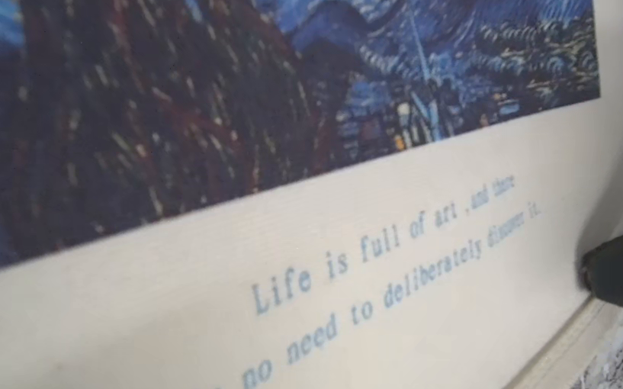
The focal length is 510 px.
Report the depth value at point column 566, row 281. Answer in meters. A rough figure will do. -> 0.18 meters
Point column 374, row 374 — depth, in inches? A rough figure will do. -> 4 inches
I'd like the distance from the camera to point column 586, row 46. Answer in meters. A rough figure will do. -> 0.19 meters
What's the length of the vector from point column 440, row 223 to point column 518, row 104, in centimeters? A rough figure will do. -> 5 centimeters
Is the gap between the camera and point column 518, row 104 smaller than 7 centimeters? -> no
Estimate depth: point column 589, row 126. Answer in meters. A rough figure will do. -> 0.20 meters
